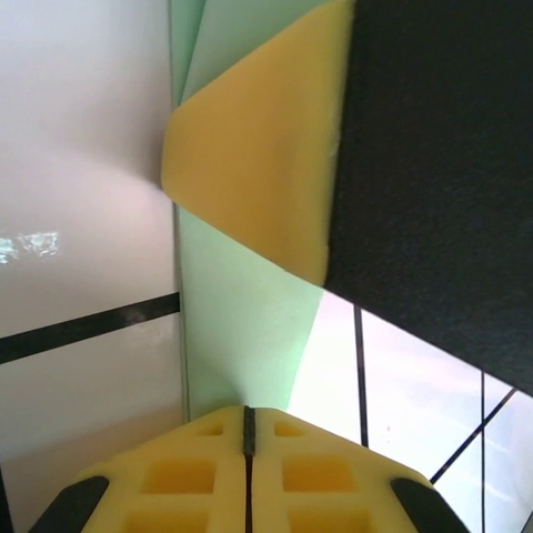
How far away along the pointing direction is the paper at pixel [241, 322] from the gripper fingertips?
0.011 metres.
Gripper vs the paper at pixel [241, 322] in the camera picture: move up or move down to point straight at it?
Up.
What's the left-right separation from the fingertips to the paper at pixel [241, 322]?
0.002 metres left.
